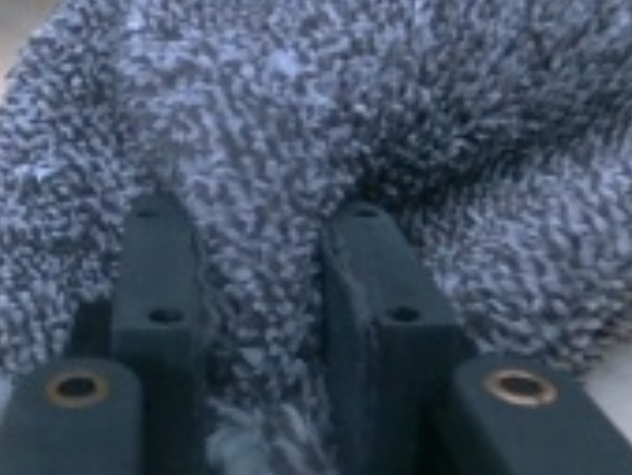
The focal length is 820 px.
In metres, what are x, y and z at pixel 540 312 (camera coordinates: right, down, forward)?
(0.024, 0.008, 0.095)

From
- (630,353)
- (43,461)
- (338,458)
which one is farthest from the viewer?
(630,353)

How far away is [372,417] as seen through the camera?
7.3 cm

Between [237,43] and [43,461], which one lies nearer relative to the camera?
[43,461]

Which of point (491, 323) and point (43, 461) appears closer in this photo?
point (43, 461)

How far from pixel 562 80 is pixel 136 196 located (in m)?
0.048

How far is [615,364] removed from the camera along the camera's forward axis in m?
0.129

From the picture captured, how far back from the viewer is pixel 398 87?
0.294 feet

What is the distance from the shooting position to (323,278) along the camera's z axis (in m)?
0.084

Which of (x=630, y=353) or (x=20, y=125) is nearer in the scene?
(x=20, y=125)

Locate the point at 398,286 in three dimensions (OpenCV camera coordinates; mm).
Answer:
(7, 4, 75)

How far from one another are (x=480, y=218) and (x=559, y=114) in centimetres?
1.4

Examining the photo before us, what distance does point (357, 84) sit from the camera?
0.089 meters

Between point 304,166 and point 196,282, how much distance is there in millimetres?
20

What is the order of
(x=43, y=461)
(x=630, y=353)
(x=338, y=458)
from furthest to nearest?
(x=630, y=353) > (x=338, y=458) > (x=43, y=461)

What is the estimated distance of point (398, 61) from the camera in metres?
0.090

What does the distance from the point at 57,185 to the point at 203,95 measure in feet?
0.066

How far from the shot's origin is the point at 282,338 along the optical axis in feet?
0.268

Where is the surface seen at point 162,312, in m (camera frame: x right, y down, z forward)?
(-0.013, 0.006, 0.069)

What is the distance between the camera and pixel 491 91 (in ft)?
0.300

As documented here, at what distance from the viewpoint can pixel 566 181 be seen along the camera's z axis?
0.308 ft

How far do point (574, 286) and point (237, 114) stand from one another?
0.134ft
